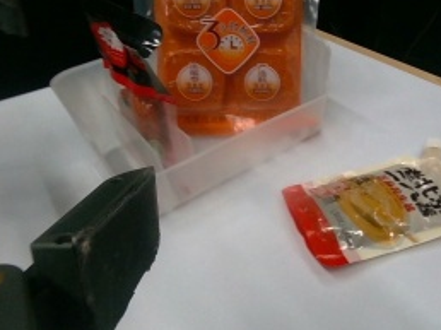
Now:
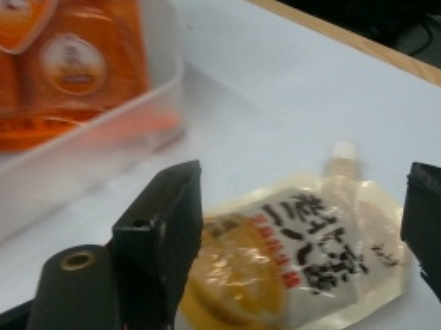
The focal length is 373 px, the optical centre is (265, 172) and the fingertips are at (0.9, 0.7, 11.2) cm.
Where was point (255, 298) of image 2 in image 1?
[389, 214]
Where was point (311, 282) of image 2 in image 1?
[421, 210]
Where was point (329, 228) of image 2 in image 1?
[428, 185]
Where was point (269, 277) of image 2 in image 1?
[396, 205]
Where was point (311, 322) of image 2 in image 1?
[423, 231]
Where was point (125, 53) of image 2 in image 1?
[292, 77]
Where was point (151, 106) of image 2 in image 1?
[306, 112]
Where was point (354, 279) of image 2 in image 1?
out of view
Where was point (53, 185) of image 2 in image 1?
[247, 156]
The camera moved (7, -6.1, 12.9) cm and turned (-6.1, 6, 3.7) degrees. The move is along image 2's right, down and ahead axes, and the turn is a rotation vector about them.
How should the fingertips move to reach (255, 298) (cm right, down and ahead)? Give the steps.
Same point in image 1: (389, 214)
Lens distortion: small
With the camera's turn undone = (389, 214) rotated by (6.1, -6, -3.7) degrees = (347, 167)
Parallax in y = 167 - 298 = -131 px
Pixels from centre = 167 - 172 = -5 px
Depth = (focal length * move down - pixels from centre * move ahead) / parallax = (373 * (-6.1) - (-5) * 12.9) / (-131) = (-2275.3 - (-64.5)) / (-131) = -2210.8 / (-131) = 16.9 cm
Right of the camera = (x - centre x) * depth / focal length = (255 - 265) * 16.9 / 373 = -0.5 cm
Down from the camera = (y - centre y) * depth / focal length = (298 - 172) * 16.9 / 373 = 5.7 cm
From the fingertips = (right, down, depth) - fingertips = (-0.5, 5.7, 16.9) - (0.9, 0.7, 11.2) = (-1.4, 5.0, 5.7) cm
Would the fingertips close on that exact spot? no
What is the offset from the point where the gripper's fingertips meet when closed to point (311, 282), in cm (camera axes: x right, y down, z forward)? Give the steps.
Same point in image 1: (421, 210)
Lens distortion: small
With the camera's turn undone = (421, 210) rotated by (6.1, -6, -3.7) degrees = (377, 161)
Parallax in y = 161 - 282 = -121 px
Pixels from centre = 161 - 172 = -11 px
Depth = (focal length * move down - pixels from centre * move ahead) / parallax = (373 * (-6.1) - (-11) * 12.9) / (-121) = (-2275.3 - (-141.9)) / (-121) = -2133.4 / (-121) = 17.6 cm
Right of the camera = (x - centre x) * depth / focal length = (311 - 265) * 17.6 / 373 = 2.2 cm
Down from the camera = (y - centre y) * depth / focal length = (282 - 172) * 17.6 / 373 = 5.2 cm
From the fingertips = (right, down, depth) - fingertips = (2.2, 5.2, 17.6) - (0.9, 0.7, 11.2) = (1.3, 4.5, 6.4) cm
Would the fingertips close on that exact spot? no
